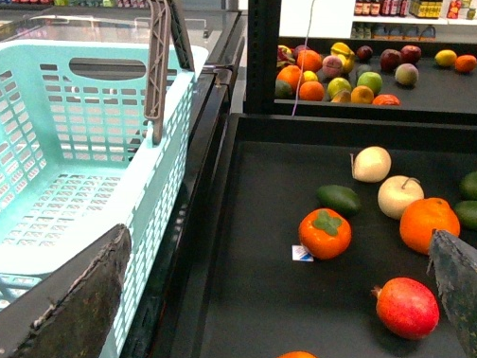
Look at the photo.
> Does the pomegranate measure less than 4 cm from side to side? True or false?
false
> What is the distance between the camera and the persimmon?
62.0 cm
